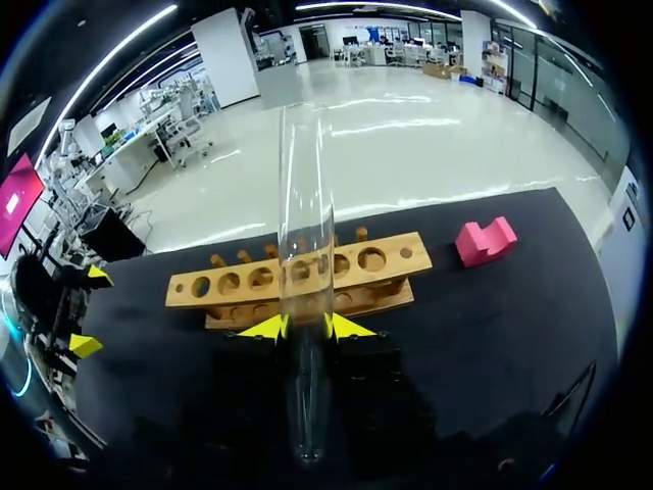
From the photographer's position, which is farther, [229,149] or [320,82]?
[320,82]

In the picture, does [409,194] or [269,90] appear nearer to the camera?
[409,194]

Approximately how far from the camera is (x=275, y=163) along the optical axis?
6.302 feet

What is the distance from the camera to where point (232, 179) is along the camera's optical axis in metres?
1.90

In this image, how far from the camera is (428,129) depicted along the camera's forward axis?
2.02m

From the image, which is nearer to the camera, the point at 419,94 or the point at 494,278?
the point at 494,278

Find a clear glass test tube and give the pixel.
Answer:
(306, 236)

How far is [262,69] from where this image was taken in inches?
102.98

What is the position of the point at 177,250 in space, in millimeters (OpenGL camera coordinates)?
(-235, -22, -319)

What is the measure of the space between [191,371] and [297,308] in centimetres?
21.5

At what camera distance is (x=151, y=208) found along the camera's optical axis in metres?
1.93

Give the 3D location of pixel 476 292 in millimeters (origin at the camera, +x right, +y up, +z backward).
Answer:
(195, -65, -197)

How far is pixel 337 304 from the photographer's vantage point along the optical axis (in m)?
0.21

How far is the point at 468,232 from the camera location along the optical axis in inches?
8.16

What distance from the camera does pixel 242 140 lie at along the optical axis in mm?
2460

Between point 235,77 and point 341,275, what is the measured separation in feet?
16.27

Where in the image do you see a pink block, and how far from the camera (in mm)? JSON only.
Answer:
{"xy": [485, 240], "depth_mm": 197}

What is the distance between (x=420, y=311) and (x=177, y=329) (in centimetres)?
30.3

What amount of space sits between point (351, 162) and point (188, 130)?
220.0 centimetres
